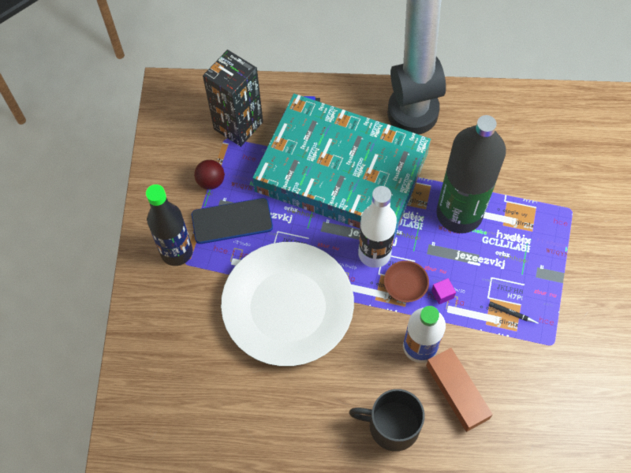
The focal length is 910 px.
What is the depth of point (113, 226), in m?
2.692
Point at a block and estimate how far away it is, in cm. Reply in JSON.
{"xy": [459, 389], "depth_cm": 151.9}
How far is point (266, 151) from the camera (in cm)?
169.2
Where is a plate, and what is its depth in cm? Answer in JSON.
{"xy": [287, 303], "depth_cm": 161.8}
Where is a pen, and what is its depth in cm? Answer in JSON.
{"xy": [511, 312], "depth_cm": 160.2}
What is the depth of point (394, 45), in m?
2.962
